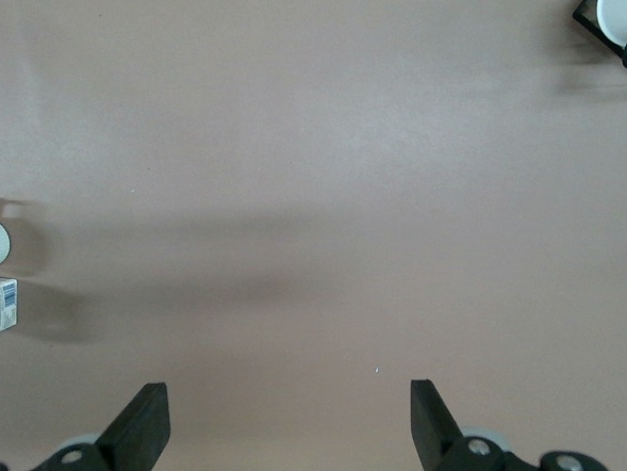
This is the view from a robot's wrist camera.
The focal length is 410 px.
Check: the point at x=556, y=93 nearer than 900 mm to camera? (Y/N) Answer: Y
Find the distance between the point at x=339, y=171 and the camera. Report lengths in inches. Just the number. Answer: 22.4
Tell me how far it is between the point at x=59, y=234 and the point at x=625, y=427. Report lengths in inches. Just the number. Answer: 35.3
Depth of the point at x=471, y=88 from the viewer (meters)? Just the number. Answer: 0.541
